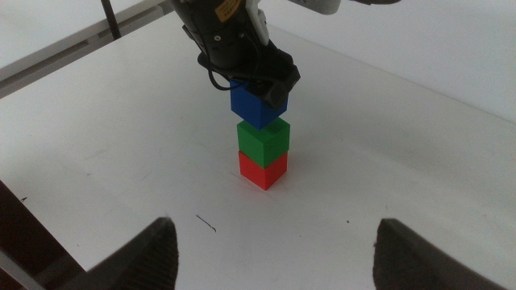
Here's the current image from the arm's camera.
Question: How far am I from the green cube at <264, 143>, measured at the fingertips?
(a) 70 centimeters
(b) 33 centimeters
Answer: (b)

